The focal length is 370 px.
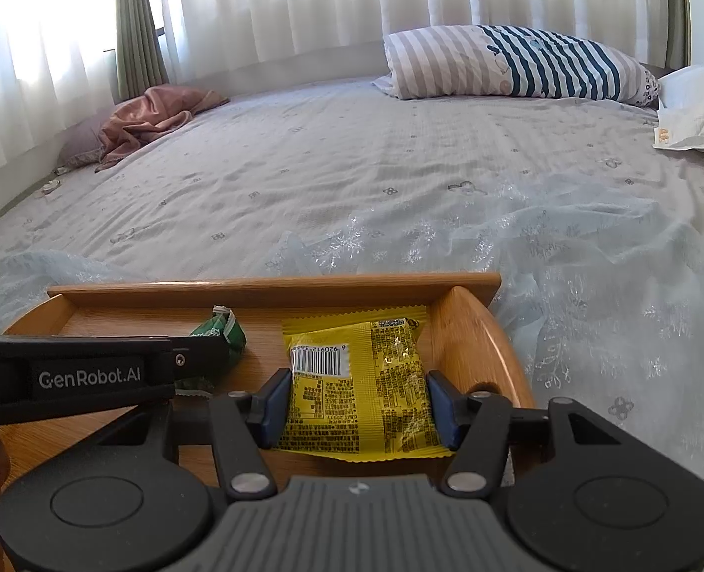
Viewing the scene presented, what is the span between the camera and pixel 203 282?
23.9 cm

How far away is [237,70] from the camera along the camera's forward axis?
1353 millimetres

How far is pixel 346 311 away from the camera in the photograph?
0.724ft

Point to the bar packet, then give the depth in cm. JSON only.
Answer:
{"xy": [360, 383], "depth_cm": 13.9}

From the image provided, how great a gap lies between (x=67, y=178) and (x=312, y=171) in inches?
36.62

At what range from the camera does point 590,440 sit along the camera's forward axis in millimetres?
68

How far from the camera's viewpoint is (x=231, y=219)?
37.0 centimetres

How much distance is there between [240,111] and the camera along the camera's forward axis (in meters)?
1.04

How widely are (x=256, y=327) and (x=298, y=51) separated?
4.749 feet

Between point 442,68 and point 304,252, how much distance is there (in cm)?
80.4

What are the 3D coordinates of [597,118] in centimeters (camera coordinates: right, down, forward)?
(55.6, -38.5, 64.9)

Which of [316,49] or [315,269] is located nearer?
[315,269]

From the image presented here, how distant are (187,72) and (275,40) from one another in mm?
442

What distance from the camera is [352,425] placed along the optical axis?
0.13 meters

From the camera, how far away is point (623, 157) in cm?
45.1

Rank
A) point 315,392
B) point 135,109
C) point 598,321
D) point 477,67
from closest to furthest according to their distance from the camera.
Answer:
point 315,392
point 598,321
point 477,67
point 135,109

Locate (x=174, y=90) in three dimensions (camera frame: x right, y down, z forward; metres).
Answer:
(-0.685, -0.749, 1.167)

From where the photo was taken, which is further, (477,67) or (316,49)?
(316,49)
